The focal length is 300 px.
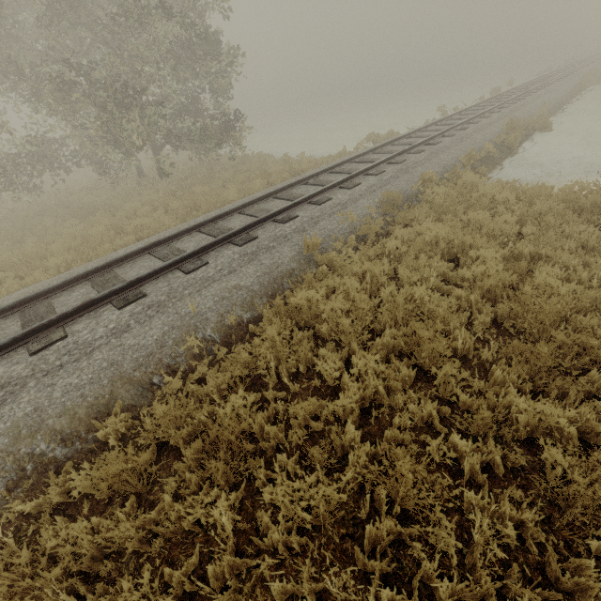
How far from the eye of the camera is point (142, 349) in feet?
15.5

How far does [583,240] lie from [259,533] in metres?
7.02

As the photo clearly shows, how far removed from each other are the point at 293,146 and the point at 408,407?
2324 cm

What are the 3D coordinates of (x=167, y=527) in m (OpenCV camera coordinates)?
(-1.37, 2.35, 3.11)

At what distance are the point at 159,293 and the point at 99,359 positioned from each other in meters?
1.57

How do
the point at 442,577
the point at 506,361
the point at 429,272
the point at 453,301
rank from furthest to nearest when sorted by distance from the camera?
1. the point at 429,272
2. the point at 453,301
3. the point at 506,361
4. the point at 442,577

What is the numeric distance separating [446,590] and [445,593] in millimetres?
282

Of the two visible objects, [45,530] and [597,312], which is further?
[597,312]

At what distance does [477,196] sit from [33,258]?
12.6 m

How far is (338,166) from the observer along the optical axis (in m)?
11.3

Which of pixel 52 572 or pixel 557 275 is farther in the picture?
pixel 557 275

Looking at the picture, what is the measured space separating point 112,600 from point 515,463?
12.8ft

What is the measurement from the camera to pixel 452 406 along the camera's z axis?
12.2 feet

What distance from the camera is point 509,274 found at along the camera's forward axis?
485 cm

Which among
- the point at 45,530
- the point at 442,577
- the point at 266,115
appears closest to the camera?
the point at 442,577

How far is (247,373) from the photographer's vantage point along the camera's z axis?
14.1 feet

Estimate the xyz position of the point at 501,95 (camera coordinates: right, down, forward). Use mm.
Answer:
(13626, -13880, 20328)

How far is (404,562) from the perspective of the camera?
2619 mm

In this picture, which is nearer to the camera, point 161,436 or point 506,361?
point 161,436

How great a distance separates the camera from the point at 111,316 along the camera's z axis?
5336 mm

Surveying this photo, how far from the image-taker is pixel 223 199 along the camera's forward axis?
39.5ft

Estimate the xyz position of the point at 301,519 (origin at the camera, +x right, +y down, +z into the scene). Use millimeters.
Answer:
(13, 1980, 2713)

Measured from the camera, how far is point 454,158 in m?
10.8
